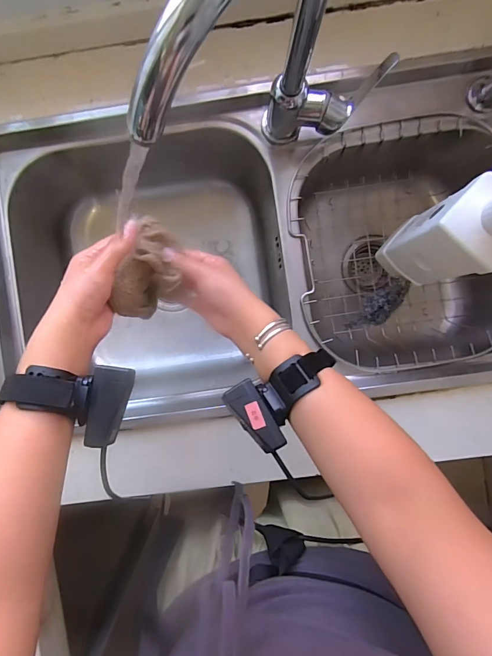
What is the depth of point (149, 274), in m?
0.384
